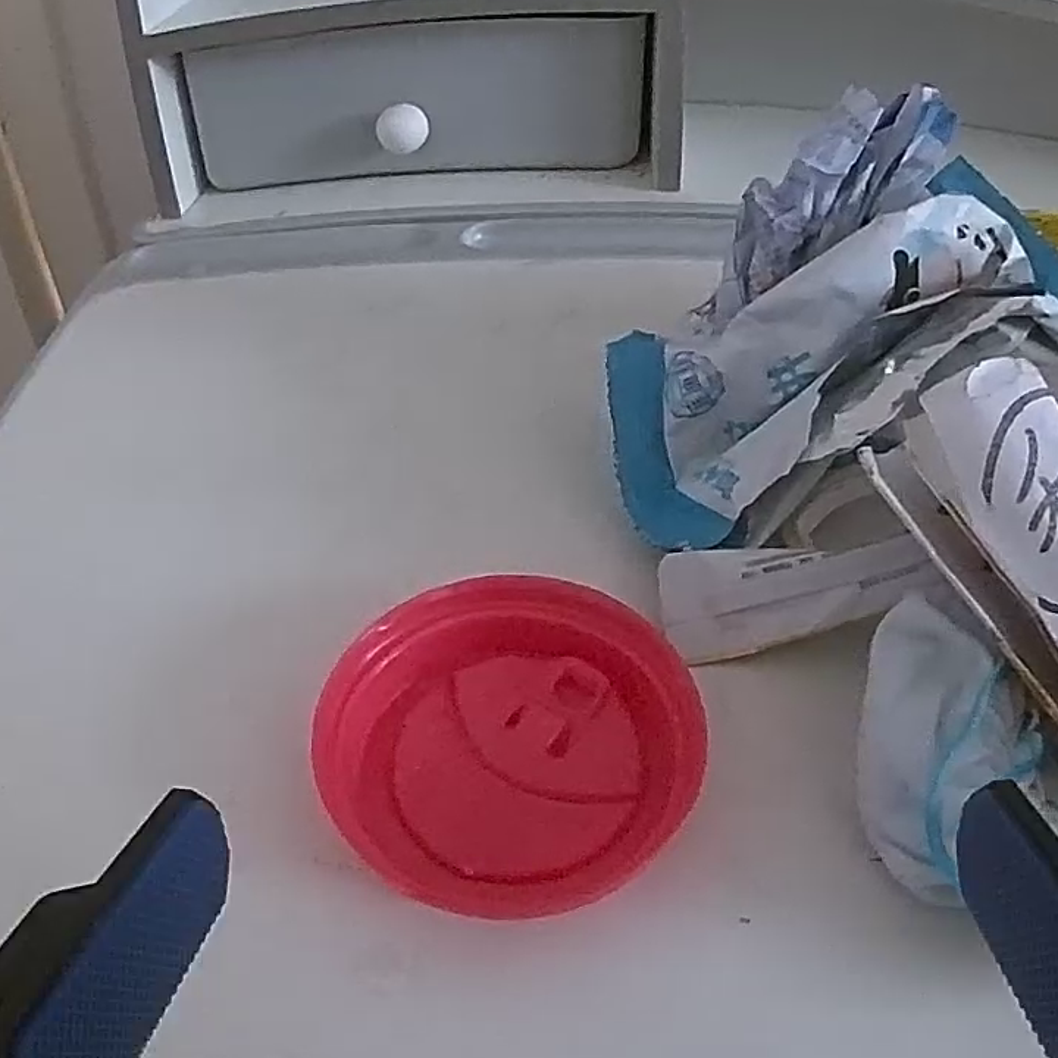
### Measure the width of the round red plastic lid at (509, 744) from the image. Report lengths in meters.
Something like 0.086 m.

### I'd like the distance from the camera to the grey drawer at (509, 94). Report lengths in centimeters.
The camera is 39.5 cm from the grey drawer at (509, 94).

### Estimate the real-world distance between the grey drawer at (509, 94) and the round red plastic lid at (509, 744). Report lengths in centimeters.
I get 32.3 cm.

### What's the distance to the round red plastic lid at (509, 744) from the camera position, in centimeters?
Looks like 20.7 cm.

